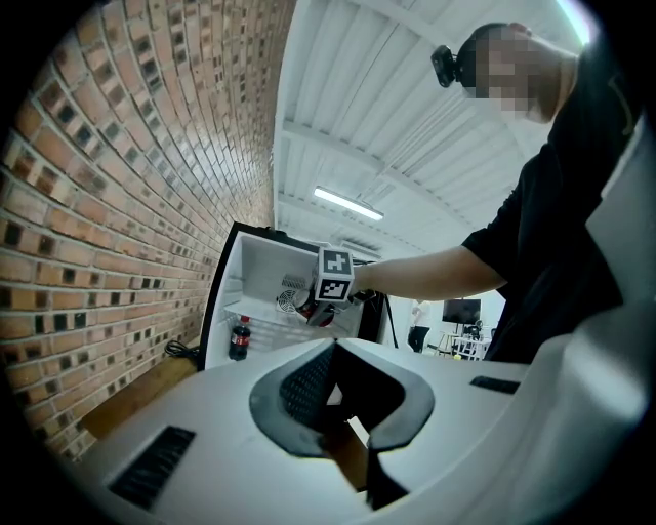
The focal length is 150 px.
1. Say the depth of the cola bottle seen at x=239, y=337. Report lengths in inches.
17.5 inches
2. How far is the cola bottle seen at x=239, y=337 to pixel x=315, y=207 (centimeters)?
339.3 centimeters
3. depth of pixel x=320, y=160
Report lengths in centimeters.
217.9 centimeters
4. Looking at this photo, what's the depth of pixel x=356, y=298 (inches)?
13.7 inches
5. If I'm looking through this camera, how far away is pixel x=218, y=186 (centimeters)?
81.3 centimeters
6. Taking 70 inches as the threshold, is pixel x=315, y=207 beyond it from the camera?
Yes
